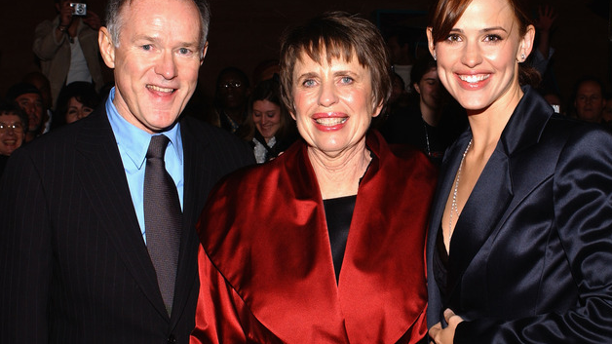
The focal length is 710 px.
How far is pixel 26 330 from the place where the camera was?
2.06 meters

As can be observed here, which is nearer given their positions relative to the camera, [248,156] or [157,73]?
[157,73]

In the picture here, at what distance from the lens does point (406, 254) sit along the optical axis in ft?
7.09

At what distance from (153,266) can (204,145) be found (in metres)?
0.51

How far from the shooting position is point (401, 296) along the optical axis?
211 cm

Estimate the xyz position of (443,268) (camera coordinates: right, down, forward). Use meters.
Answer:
(0.39, 0.27, 2.00)

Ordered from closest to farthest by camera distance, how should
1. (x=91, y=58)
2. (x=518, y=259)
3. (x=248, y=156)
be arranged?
(x=518, y=259), (x=248, y=156), (x=91, y=58)

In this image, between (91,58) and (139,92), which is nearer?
(139,92)

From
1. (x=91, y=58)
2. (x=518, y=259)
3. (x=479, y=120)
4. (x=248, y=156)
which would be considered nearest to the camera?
(x=518, y=259)

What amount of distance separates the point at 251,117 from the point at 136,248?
3293 mm

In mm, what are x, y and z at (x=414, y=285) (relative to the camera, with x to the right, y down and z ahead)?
(326, 339, 2124)

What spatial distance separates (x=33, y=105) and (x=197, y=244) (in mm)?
3937

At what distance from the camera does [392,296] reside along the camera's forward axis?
6.90ft

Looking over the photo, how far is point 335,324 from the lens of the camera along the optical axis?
208cm

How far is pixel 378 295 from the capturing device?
210 cm

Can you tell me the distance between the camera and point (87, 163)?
2.14 metres

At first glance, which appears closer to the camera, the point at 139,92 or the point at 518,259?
the point at 518,259

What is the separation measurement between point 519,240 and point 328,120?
0.78m

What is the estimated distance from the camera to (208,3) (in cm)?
244

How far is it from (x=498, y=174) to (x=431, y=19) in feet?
1.64

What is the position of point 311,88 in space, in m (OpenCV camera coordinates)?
(0.02, -0.27, 2.29)

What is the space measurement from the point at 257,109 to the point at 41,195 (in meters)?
3.26

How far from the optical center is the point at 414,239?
218 centimetres
